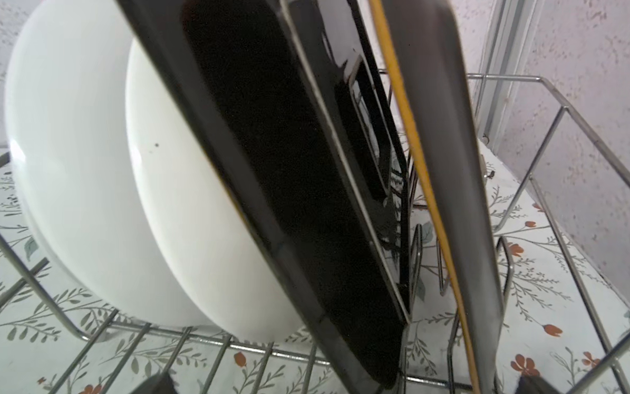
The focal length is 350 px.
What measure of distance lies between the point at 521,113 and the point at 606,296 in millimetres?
268

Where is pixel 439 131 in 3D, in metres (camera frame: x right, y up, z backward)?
(0.035, 0.017, -0.097)

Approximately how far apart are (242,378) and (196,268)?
104mm

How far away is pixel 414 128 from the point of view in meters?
0.089

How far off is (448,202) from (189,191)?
100 millimetres

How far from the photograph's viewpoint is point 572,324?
9.22 inches

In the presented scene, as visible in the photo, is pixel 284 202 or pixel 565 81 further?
pixel 565 81

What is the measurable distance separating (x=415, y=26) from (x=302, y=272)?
0.072m

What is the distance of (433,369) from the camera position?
216 mm

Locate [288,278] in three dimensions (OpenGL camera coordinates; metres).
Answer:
(-0.007, -0.022, -0.105)

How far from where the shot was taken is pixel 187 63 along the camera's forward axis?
3.15 inches

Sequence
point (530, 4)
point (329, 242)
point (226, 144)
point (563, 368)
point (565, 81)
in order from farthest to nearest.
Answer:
1. point (530, 4)
2. point (565, 81)
3. point (563, 368)
4. point (329, 242)
5. point (226, 144)

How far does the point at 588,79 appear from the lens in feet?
1.106

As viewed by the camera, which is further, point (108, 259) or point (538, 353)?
point (538, 353)

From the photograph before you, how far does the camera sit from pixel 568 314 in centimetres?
24.0

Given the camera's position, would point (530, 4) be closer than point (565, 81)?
No

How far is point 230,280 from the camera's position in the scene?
0.161 m

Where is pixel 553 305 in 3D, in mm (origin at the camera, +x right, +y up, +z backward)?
(177, -75, -247)

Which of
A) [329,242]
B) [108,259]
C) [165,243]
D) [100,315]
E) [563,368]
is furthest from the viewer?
[100,315]

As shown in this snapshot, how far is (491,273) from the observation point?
138 mm

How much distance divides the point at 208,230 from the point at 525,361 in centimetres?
20.9

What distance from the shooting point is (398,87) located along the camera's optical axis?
0.277 feet

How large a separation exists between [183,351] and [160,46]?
20.9 centimetres
